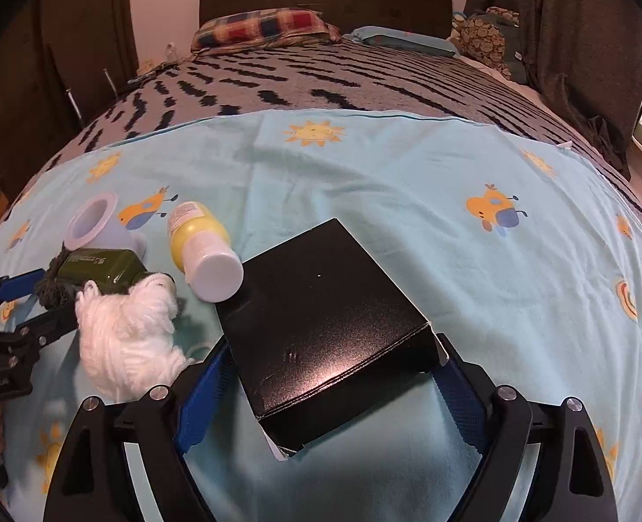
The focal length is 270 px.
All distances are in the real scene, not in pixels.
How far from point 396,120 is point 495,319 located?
25.2 cm

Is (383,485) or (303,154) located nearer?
(383,485)

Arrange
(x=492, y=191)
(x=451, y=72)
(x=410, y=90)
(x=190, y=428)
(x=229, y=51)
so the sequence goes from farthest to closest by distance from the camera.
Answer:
(x=229, y=51), (x=451, y=72), (x=410, y=90), (x=492, y=191), (x=190, y=428)

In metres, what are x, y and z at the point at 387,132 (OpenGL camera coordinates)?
(0.068, 0.133, -0.249)

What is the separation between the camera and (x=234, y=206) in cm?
17.6

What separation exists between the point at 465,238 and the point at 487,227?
26 mm

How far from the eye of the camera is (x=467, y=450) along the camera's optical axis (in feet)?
0.246

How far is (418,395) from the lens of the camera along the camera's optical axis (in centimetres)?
9.4

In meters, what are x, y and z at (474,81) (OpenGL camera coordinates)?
(0.482, 0.580, -0.611)

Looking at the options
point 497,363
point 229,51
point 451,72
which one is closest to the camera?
point 497,363

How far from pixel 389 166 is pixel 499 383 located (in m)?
0.174

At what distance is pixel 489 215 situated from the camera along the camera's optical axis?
0.547 ft

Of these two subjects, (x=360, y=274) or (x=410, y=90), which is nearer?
(x=360, y=274)

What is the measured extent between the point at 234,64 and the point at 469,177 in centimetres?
88.7

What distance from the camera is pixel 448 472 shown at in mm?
70

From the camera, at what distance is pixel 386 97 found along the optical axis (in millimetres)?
341

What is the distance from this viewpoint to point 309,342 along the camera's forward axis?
9.0 centimetres

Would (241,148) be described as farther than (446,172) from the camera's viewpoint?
Yes

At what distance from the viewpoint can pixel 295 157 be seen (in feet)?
0.679

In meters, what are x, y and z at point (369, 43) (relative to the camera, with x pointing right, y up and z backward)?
(0.213, 1.010, -0.931)

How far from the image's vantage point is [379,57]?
674 mm

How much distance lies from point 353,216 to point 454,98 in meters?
0.415

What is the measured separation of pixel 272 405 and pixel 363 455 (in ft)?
0.135
